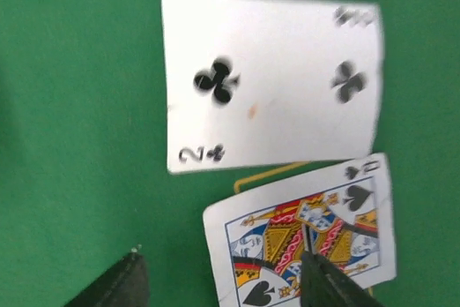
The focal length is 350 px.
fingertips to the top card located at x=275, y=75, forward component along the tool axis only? Roughly 0.052 m.
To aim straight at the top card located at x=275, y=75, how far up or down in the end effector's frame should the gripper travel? Looks like 0.043 m up.
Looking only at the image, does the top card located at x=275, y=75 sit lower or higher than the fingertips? In the image, the top card located at x=275, y=75 appears higher than the fingertips.
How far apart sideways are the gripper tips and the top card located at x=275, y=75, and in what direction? That's 0.018 m to the right.
